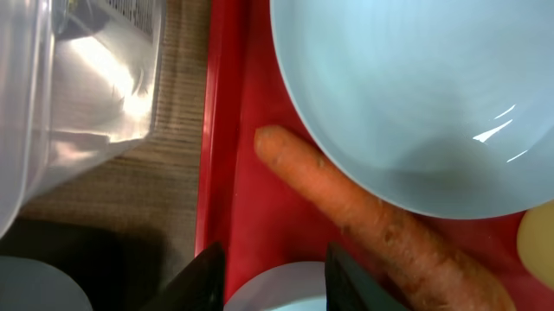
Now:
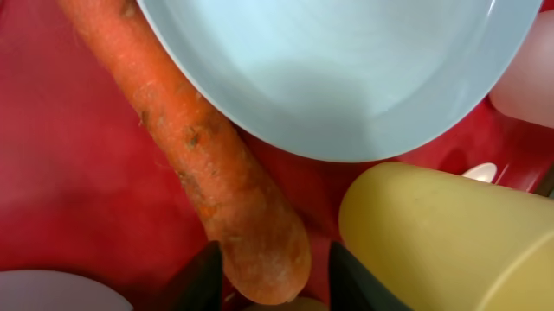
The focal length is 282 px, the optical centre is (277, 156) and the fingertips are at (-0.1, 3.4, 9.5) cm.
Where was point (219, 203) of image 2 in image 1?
[421, 279]
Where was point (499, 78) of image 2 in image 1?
out of view
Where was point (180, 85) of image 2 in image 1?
[368, 200]
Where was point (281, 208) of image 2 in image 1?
[473, 270]
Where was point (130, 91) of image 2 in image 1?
[334, 215]
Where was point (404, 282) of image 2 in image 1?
out of view
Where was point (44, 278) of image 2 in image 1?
out of view
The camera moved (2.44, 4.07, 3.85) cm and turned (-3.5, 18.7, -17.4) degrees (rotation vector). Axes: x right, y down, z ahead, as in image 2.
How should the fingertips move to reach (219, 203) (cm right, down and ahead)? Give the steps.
Match in image 1: (421, 279)
Lens distortion: small
Corrected for the turn = (421, 279) rotated by (3.5, -18.7, 17.4) degrees = (283, 270)
Shift in y = 270 − 203 = 67 px
Pixels from centre = 270 − 156 = 114 px
Depth = (focal length × move down − pixels from centre × move ahead) ÷ shift = (282 × 4.07 − 114 × 3.85) ÷ 67 = (1147.74 − 438.9) ÷ 67 = 708.84 ÷ 67 = 10.6 cm
Right of the camera = (x − centre x) × depth ÷ focal length = (219 − 277) × 10.6 ÷ 282 = -2.2 cm
Down from the camera = (y − centre y) × depth ÷ focal length = (203 − 156) × 10.6 ÷ 282 = 1.8 cm
Offset = (right, down, depth) − fingertips = (-2.2, 1.8, 10.6) − (-0.1, 3.4, 9.5) = (-2.1, -1.6, 1.1) cm
Would closing now pinch that exact spot? no
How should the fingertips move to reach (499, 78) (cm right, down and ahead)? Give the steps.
Match in image 1: out of view, so can't triangulate
Depth ≈ 14.4 cm
Right of the camera ≈ 11.5 cm
Down from the camera ≈ -4.1 cm
Offset = (right, down, depth) − fingertips = (11.5, -4.1, 14.4) − (-0.1, 3.4, 9.5) = (11.6, -7.5, 4.9) cm
Would closing now pinch that exact spot? no
